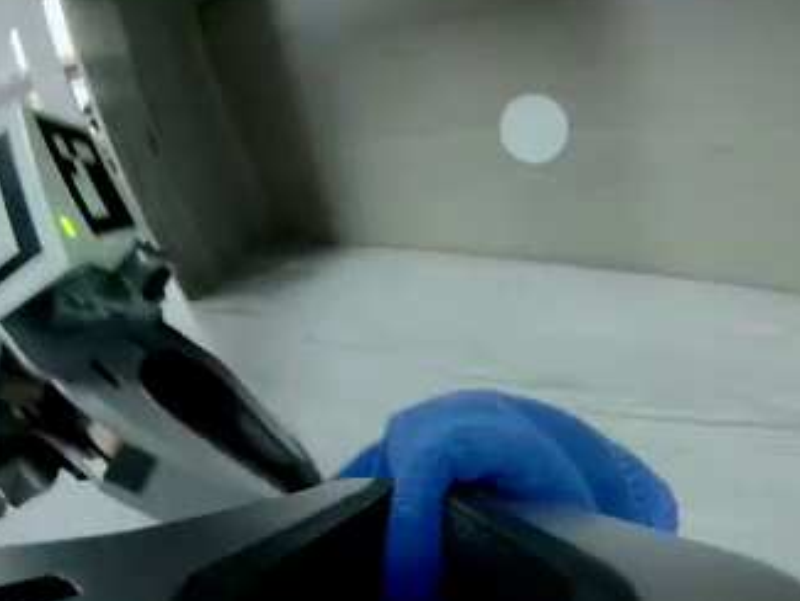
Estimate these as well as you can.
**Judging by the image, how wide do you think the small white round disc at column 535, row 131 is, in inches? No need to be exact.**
To fit around the small white round disc at column 535, row 131, the fingers should spread 2 inches.

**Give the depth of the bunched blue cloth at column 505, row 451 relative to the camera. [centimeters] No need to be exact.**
The bunched blue cloth at column 505, row 451 lies at roughly 10 centimeters from the camera.

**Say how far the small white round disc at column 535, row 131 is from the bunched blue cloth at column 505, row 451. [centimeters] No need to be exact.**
A string stretched from the small white round disc at column 535, row 131 to the bunched blue cloth at column 505, row 451 would measure 23 centimeters.

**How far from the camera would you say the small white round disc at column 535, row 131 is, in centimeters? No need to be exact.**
The small white round disc at column 535, row 131 has a depth from the camera of 25 centimeters.

